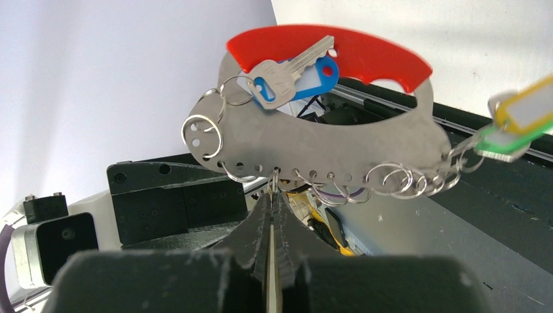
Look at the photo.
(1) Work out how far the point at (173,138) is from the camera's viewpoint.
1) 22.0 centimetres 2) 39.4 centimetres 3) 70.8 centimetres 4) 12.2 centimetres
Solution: 3
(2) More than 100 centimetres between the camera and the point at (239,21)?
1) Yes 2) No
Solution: 2
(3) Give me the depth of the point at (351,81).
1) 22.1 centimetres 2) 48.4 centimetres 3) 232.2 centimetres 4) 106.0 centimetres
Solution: 2
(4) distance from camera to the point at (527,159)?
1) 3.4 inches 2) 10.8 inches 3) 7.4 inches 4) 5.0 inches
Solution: 2
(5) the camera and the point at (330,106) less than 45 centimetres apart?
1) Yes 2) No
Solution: 2
